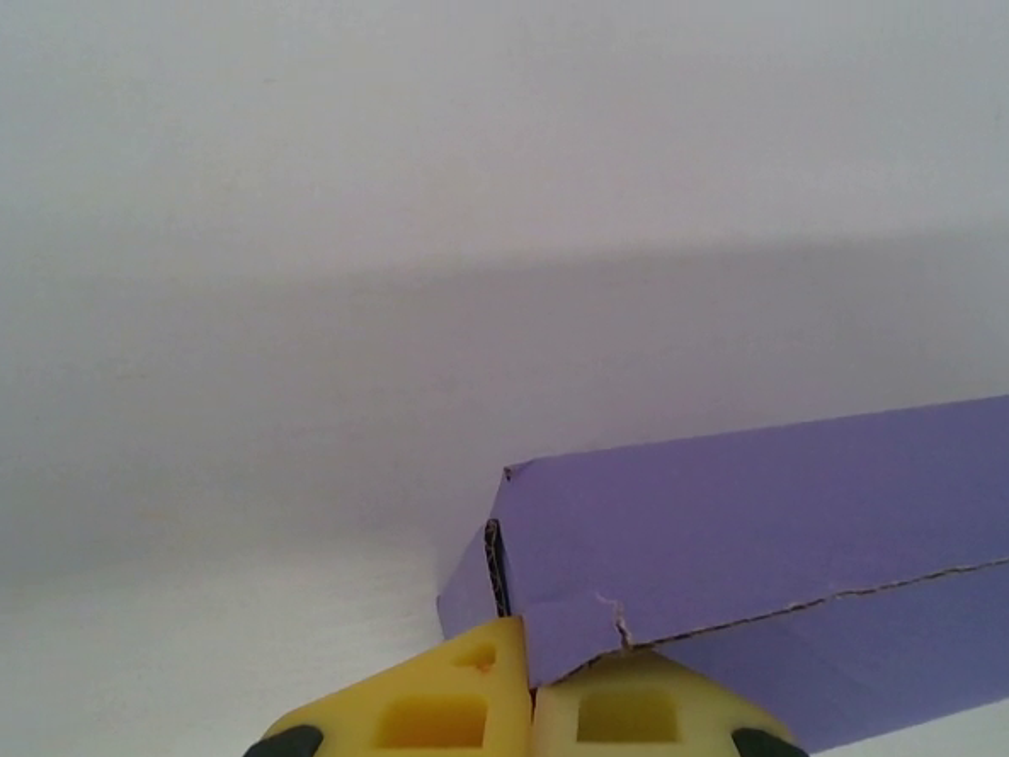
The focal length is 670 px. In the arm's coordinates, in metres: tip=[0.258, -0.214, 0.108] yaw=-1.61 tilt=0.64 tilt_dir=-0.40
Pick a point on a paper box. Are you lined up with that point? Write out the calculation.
Paper box: pixel (764, 579)
Spot straight below the gripper: (450, 578)
Error right in the picture ≈ 0.031 m
Error up in the picture ≈ 0.010 m
Picture right, in the arm's axes = (cos(yaw), sin(yaw)) = (cos(-1.61), sin(-1.61)) = (-0.039, -0.999)
Picture up, in the arm's axes = (-sin(yaw), cos(yaw)) = (0.999, -0.039)
Move = error right × picture right + error up × picture up = 0.031 × (-0.039, -0.999) + 0.010 × (0.999, -0.039) = (0.009, -0.031) m
New position = tip + move = (0.258, -0.214) + (0.009, -0.031) = (0.267, -0.245) m
Length of the move = √(0.009² + (-0.031)²) = 0.032 m
Lined up (within 0.02 m)? 0.032 ≥ 0.02, so no
